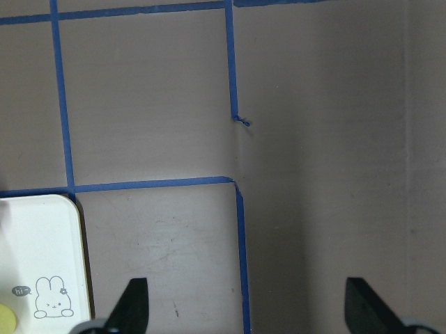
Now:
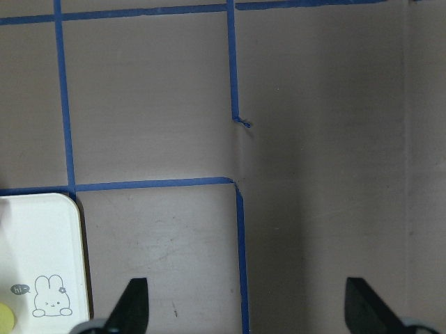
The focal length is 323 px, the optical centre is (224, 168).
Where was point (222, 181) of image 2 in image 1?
[222, 181]
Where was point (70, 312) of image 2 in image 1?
[71, 312]
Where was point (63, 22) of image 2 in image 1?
[59, 22]
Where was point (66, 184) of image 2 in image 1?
[65, 185]
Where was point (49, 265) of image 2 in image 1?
[50, 266]
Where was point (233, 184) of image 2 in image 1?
[232, 184]
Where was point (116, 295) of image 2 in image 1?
[117, 295]
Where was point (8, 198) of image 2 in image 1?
[7, 200]
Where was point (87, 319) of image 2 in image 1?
[88, 320]
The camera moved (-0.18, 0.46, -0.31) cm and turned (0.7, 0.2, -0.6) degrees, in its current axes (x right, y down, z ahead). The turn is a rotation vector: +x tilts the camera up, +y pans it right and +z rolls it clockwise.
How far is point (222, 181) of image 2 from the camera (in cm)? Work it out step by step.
In image 1: (222, 181)
Lens distortion: small
With the camera's turn undone = (222, 181) rotated by (-0.7, -0.2, 0.6) degrees = (221, 185)
Parallax in y = 185 - 181 = 4 px, too small to triangulate
Estimated depth: about 46.4 cm
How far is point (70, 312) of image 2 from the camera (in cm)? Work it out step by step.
In image 1: (71, 312)
Lens distortion: small
With the camera's turn undone = (71, 312) rotated by (-0.7, -0.2, 0.6) degrees = (67, 315)
Parallax in x = 67 - 70 = -3 px, too small to triangulate
Estimated depth: about 47.7 cm
